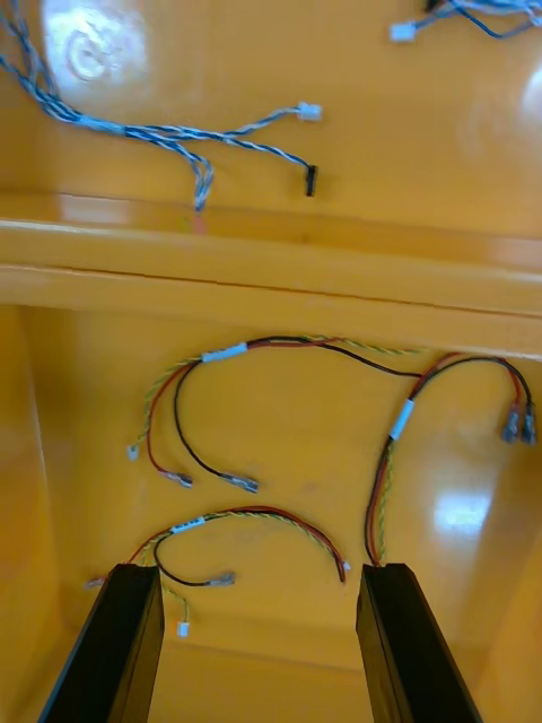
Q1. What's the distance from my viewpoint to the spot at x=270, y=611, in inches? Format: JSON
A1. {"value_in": 11.9}

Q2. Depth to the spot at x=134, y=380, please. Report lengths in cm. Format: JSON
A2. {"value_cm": 24.2}

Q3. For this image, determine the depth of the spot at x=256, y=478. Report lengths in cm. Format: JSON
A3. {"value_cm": 25.9}

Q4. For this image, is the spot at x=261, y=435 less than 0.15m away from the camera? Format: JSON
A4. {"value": false}

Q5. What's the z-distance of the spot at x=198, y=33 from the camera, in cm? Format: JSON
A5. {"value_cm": 17.8}

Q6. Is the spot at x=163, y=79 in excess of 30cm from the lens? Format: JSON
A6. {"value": false}

